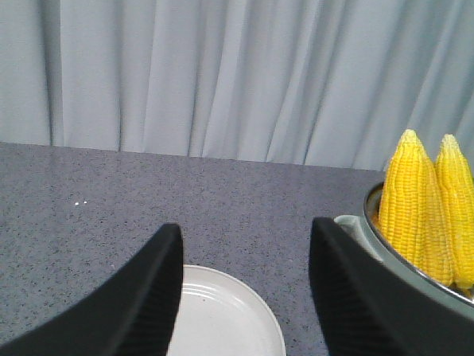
Operator: What's the depth of the white plate located at (230,324) in this frame?
(1) 60.4 centimeters
(2) 42.1 centimeters
(3) 86.7 centimeters
(4) 124.4 centimeters
Robot: 2
Operator: How far does the white plate located at (230,324) sit to either side of the jaws?
Robot: Left 1.2 centimeters
Operator: Say whether I should move up or down, in my camera's view, to point at the white plate located at (230,324).
(1) down
(2) up
Robot: 1
